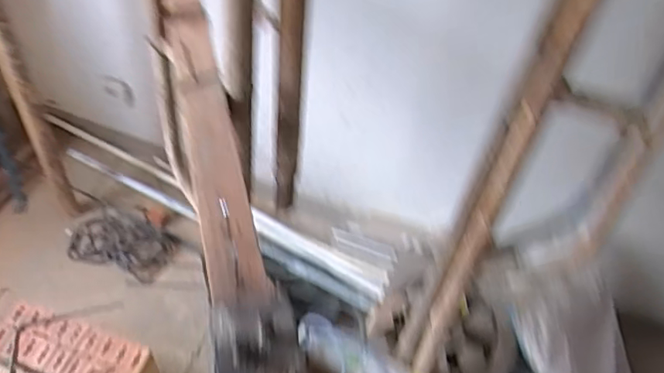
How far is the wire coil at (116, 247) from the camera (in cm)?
165.8
